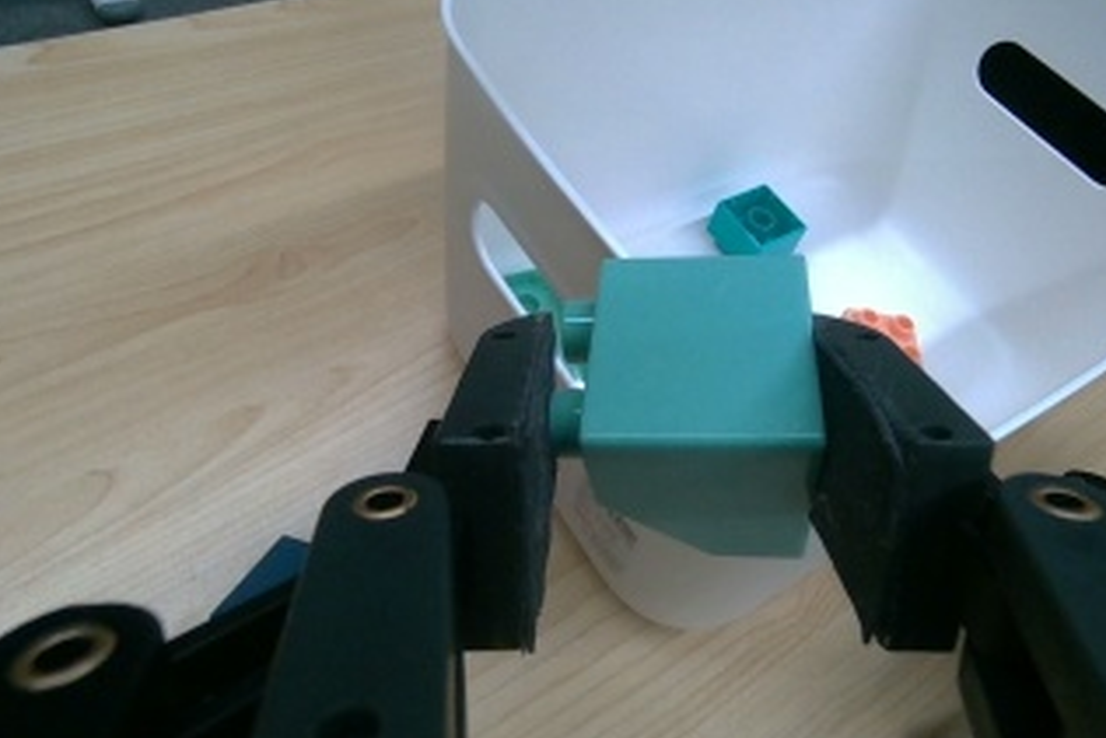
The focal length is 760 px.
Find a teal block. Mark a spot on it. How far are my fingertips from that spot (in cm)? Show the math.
Where the fingertips would meet: pixel (667, 387), depth: about 11.4 cm
Teal block: pixel (701, 414), depth: about 9.3 cm
Forward = object depth - fingertip depth = 9.3 - 11.4 = -2.1 cm
Right of the fingertips: about 0.2 cm
Down from the fingertips: about 0.2 cm
Straight-line distance = sqrt(forward^2 + right^2 + down^2) = sqrt((-2.1)^2 + 0.2^2 + 0.2^2) = 2.1 cm
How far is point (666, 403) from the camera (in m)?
0.094
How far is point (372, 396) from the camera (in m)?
0.290
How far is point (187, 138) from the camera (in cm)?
34.6
